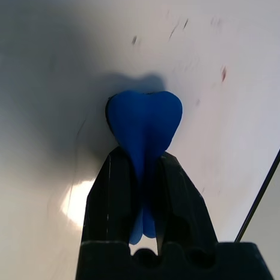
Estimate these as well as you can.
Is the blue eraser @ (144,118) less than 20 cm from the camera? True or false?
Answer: True.
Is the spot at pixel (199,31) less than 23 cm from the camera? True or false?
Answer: True.
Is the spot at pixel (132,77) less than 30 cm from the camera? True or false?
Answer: True.
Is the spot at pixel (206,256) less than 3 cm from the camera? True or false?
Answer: False.
